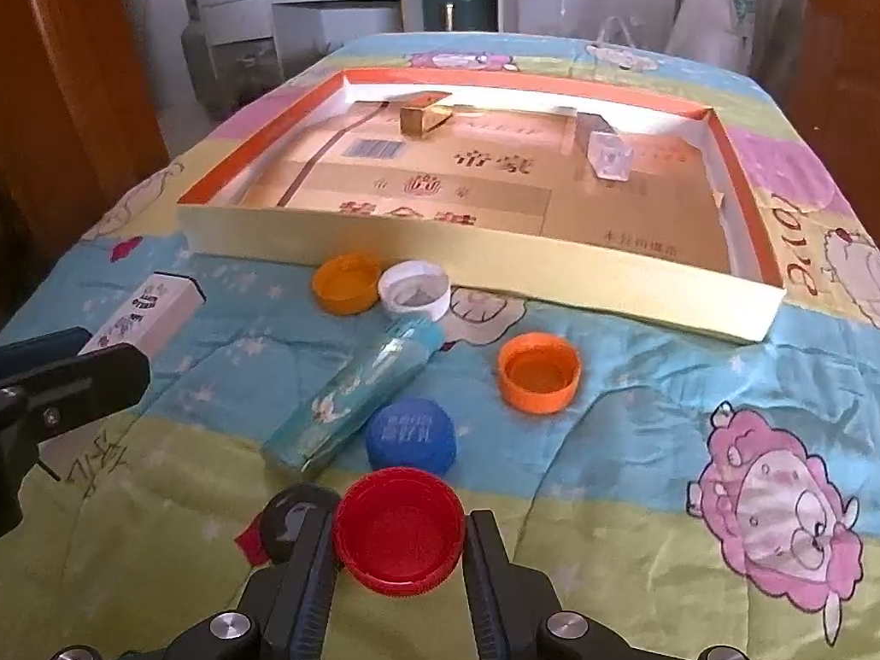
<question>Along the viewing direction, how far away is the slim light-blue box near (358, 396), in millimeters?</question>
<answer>187 millimeters</answer>
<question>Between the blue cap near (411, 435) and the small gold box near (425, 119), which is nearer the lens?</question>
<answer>The blue cap</answer>
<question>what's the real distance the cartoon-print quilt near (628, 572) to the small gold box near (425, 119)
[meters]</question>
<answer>0.329 meters</answer>
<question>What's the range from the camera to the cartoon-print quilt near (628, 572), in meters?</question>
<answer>0.144 meters</answer>
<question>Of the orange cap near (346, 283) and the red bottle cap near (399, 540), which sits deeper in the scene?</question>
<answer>The orange cap</answer>
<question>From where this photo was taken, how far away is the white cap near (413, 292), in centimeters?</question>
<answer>22.4 centimeters</answer>
